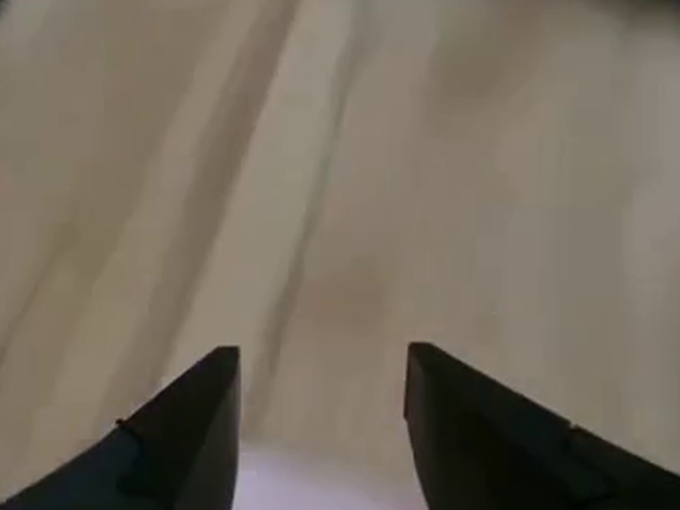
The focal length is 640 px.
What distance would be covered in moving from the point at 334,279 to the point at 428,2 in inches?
9.42

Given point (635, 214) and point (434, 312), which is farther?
point (635, 214)

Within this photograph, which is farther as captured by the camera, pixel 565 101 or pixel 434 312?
pixel 565 101

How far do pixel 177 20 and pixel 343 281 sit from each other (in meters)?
0.19

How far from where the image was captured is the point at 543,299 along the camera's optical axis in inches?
14.84

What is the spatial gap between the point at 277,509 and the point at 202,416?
19.5cm

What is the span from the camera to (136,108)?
34.6 cm

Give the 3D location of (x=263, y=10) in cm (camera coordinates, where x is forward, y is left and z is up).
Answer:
(41.1, 5.1, 15.9)

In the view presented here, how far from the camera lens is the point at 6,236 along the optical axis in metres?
0.29

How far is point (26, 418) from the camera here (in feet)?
0.84

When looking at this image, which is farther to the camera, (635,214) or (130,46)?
(635,214)

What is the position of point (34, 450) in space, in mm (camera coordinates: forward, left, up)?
(252, 129, -82)

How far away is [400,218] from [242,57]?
0.455ft

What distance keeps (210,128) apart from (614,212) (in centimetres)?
26.0

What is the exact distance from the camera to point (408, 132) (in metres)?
0.40

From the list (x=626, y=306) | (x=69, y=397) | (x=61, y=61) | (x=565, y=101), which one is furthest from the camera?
(x=565, y=101)

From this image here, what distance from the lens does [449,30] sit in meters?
0.46

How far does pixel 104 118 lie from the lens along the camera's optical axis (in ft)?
1.10

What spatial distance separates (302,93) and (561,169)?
17.5 cm

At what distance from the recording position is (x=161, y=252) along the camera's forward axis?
0.31 metres

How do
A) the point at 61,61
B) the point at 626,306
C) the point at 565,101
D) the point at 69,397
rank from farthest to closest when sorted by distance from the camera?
the point at 565,101 → the point at 626,306 → the point at 61,61 → the point at 69,397

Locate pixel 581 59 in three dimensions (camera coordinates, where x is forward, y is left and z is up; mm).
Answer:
(488, -173, 142)

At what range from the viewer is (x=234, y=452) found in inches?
3.68
